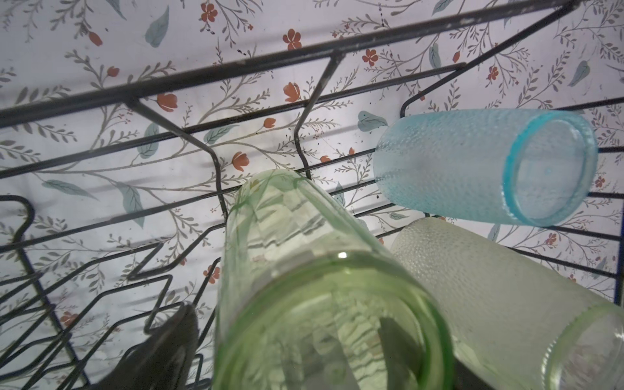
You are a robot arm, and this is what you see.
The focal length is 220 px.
Without any mirroring error, which side of the gripper does the frosted tumbler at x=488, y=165 show up on in the camera image, left or right? -> Right.
Compared with panning left, does panning the camera right carry less or more chance of the frosted tumbler blocking the middle of the view? -> More.
Taking max over x of the image's centre point and the rack at x=124, y=94, which would be picked, the centre or the object? -> The centre.
If the left and right halves of the photo were swapped, would the part of the rack at x=124, y=94 end up in the right half? -> Yes.
